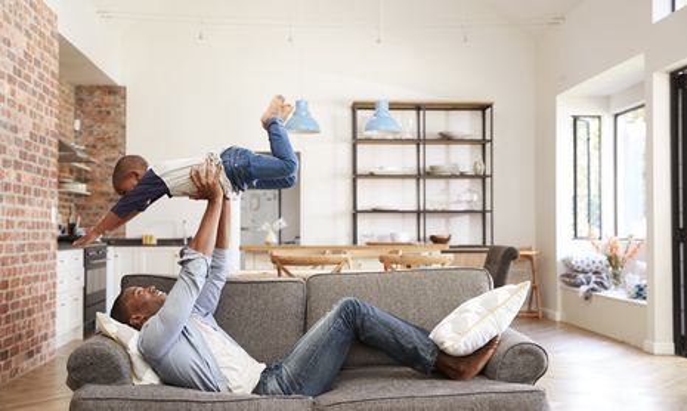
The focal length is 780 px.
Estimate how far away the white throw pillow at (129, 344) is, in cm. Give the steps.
Edge pixels: (105, 313), (153, 384)
True span ≈ 31.7 cm
Apparent span = √((153 - 105)² + (384 - 313)²) = 86 px
Depth = focal length · true span / apparent span = 780 · 31.7 / 86 = 287.5 cm
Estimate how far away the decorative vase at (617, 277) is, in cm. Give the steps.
Edge pixels: (616, 267), (617, 287)
True span ≈ 21.4 cm
Apparent span = √((617 - 616)² + (287 - 267)²) = 20 px
Depth = focal length · true span / apparent span = 780 · 21.4 / 20 = 834.6 cm
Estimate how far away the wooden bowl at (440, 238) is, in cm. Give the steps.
Edge pixels: (429, 239), (450, 238)
True span ≈ 21.6 cm
Apparent span = √((450 - 429)² + (239 - 238)²) = 21 px
Depth = focal length · true span / apparent span = 780 · 21.6 / 21 = 802.3 cm
